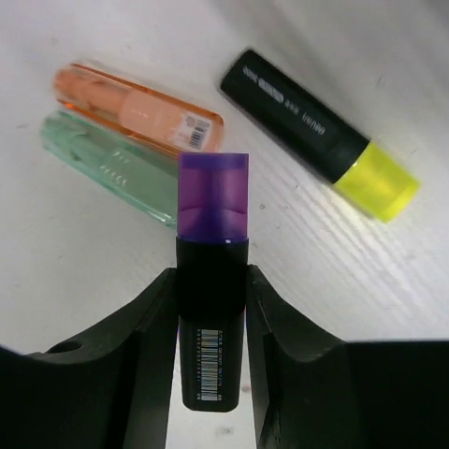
Q: To pass between the purple-capped highlighter at (212, 243) and the yellow cap at (377, 184) without going around either, which side of the purple-capped highlighter at (212, 243) should the fingers skim past, right or left?
A: Right.
Q: Looking from the camera, where would a wedge on the yellow cap at (377, 184) stop it from drifting sideways into the purple cap at (212, 178), right or left?
A: Left.
